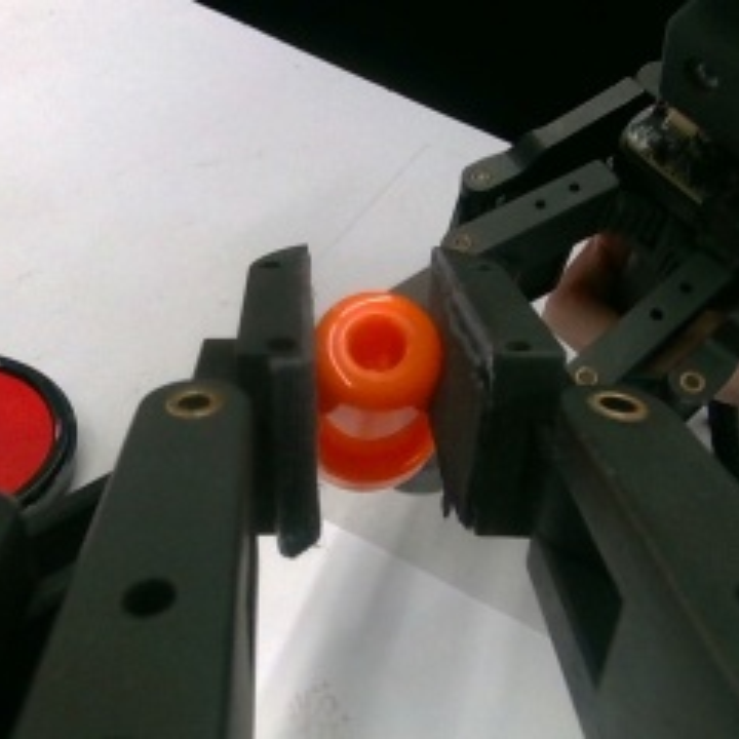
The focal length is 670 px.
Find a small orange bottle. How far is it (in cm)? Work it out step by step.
Position in the image: (374, 334)
Edges: (378, 294), (378, 488)
Apparent size = 488 - 294 = 194 px
True size ≈ 3.0 cm
Depth = focal length × true size / apparent size = 670 × 3.0 / 194 = 10.4 cm
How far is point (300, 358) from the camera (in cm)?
8.0
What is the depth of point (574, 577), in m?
0.08
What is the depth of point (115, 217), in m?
0.31
